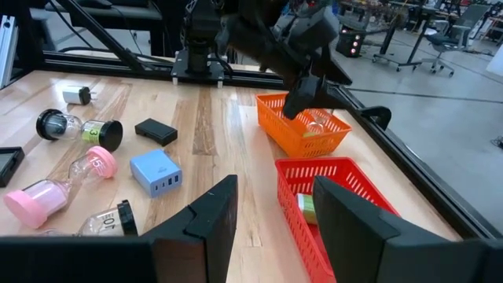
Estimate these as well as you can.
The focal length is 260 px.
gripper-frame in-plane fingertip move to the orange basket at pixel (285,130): 1.7 inches right and 2.8 inches down
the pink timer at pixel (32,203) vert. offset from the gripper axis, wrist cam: 3.4 inches down
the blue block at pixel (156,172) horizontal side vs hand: left
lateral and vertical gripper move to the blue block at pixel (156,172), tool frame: 5.2 inches left and 3.6 inches down
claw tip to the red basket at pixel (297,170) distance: 9.2 inches
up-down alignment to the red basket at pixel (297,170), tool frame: 3.8 inches down
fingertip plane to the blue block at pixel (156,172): 7.4 inches
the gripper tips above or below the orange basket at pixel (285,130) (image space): below
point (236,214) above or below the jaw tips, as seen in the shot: below
